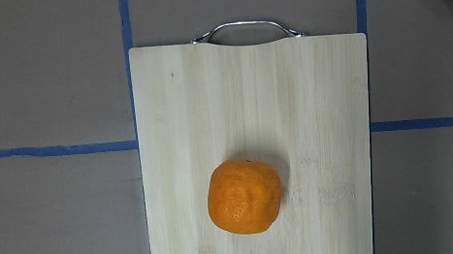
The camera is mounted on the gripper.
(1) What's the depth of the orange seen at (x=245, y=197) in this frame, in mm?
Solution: 411 mm, roughly.
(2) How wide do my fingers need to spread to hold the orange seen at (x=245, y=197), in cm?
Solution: roughly 7.0 cm
